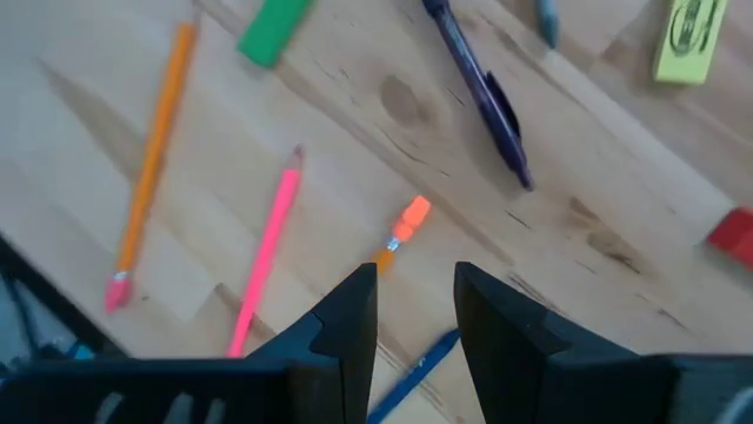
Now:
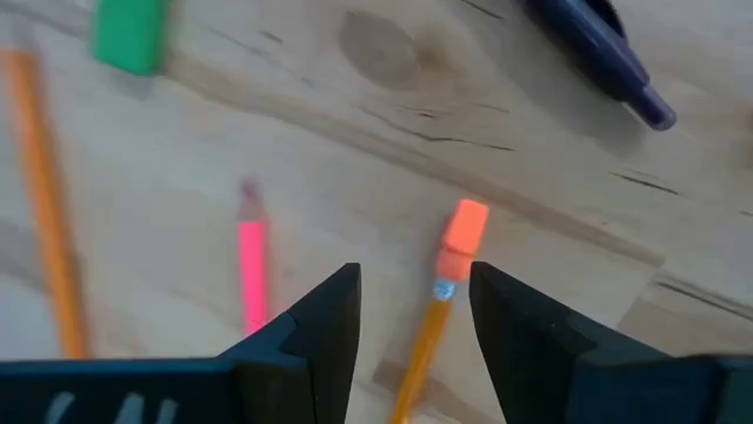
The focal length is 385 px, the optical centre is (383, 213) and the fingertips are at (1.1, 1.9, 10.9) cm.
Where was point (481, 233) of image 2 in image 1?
[423, 218]
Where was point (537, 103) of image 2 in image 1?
[471, 157]
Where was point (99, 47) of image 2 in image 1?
[243, 44]
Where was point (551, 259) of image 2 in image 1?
[456, 245]
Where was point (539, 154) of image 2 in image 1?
[465, 185]
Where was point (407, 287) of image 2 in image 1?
[370, 238]
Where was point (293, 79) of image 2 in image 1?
[347, 99]
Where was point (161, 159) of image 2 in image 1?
[250, 118]
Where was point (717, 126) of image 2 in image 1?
[556, 200]
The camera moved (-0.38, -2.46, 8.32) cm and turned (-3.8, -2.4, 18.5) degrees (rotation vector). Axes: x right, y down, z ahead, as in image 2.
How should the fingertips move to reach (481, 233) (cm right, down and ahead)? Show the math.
Same point in image 1: (423, 218)
Lens distortion: small
With the camera's turn undone = (423, 218) rotated by (3.8, 2.4, -18.5) degrees = (435, 177)
Disparity in y = 177 - 233 = -56 px
Pixels from centre = 177 - 213 = -36 px
Depth = (focal length * move down - pixels from centre * move ahead) / disparity = (385 * (-2.46) - (-36) * 8.32) / (-56) = (-947.1 - (-299.52)) / (-56) = -647.58 / (-56) = 11.6 cm
Right of the camera = (x - centre x) * depth / focal length = (481 - 383) * 11.6 / 385 = 3.0 cm
Down from the camera = (y - centre y) * depth / focal length = (233 - 213) * 11.6 / 385 = 0.6 cm
From the fingertips = (right, down, depth) - fingertips = (3.0, 0.6, 11.6) - (1.1, 1.9, 10.9) = (1.9, -1.3, 0.7) cm
Would closing now pinch that exact spot? maybe
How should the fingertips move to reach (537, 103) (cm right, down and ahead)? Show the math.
Same point in image 1: (471, 157)
Lens distortion: small
With the camera's turn undone = (471, 157) rotated by (3.8, 2.4, -18.5) degrees = (462, 102)
Disparity in x = 462 - 537 = -75 px
Pixels from centre = 462 - 383 = 79 px
Depth = (focal length * move right - pixels from centre * move ahead) / disparity = (385 * (-0.38) - 79 * 8.32) / (-75) = (-146.3 - 657.28) / (-75) = -803.58 / (-75) = 10.7 cm
Right of the camera = (x - centre x) * depth / focal length = (537 - 383) * 10.7 / 385 = 4.3 cm
Down from the camera = (y - centre y) * depth / focal length = (103 - 213) * 10.7 / 385 = -3.1 cm
From the fingertips = (right, down, depth) - fingertips = (4.3, -3.1, 10.7) - (1.1, 1.9, 10.9) = (3.2, -5.0, -0.2) cm
Would closing now pinch that exact spot? no
